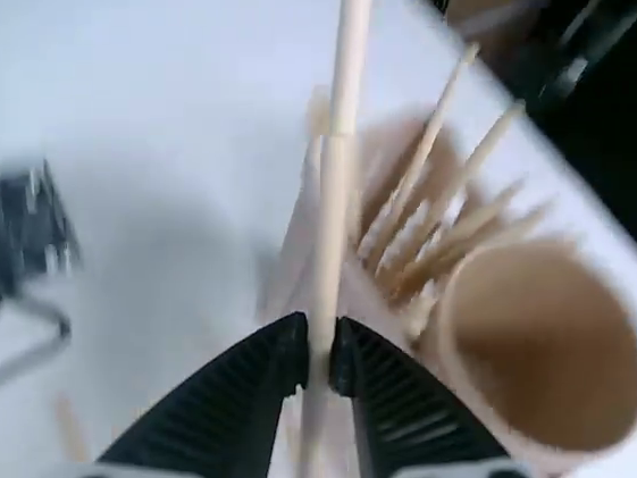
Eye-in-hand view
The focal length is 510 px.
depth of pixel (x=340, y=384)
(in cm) About 12.3 cm.
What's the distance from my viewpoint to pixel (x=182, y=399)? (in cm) About 9.9 cm.
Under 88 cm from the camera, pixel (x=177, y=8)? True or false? True.
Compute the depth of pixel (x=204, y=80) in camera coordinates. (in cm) About 40.6 cm.
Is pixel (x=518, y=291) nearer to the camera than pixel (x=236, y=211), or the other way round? Pixel (x=518, y=291).
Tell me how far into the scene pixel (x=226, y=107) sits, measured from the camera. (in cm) About 40.0 cm.
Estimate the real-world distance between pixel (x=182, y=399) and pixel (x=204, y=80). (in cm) About 34.9 cm.
